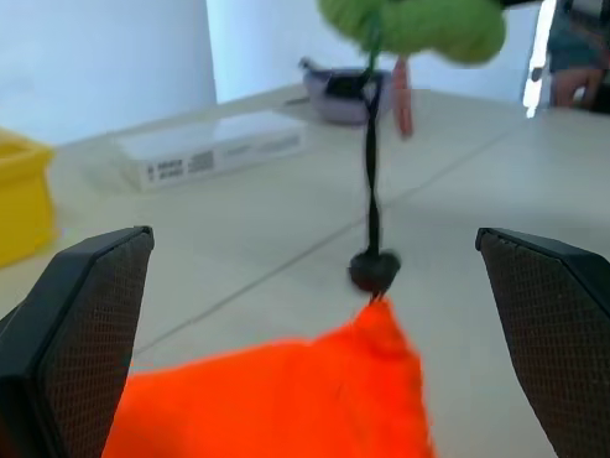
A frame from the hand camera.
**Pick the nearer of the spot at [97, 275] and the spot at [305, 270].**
the spot at [97, 275]

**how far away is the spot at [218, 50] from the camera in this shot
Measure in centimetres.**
94.2 centimeters

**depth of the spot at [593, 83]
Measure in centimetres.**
89.0 centimeters

